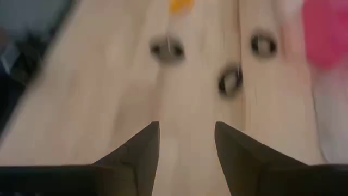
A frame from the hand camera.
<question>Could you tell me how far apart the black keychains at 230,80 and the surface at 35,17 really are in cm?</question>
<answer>38.8</answer>
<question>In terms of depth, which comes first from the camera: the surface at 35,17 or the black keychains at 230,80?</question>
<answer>black keychains at 230,80</answer>
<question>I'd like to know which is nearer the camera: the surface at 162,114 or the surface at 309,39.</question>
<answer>surface at 162,114</answer>
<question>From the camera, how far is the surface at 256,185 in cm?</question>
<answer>6.5</answer>
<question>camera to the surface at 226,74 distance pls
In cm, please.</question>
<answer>29.0</answer>
